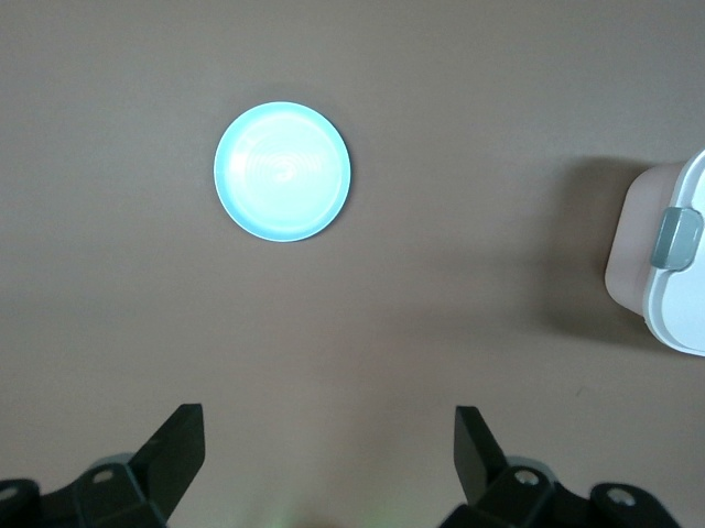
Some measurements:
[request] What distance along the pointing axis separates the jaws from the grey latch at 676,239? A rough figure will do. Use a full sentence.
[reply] Projected onto the approach axis, the distance from the fingertips to the grey latch at 676,239 comes to 28 centimeters.
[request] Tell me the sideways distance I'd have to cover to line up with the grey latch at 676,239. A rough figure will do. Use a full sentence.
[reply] The lateral move that lines the hand up with the grey latch at 676,239 is 34 centimeters right.
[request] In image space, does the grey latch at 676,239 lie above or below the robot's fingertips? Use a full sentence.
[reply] The grey latch at 676,239 appears above the robot's fingertips in the photo.
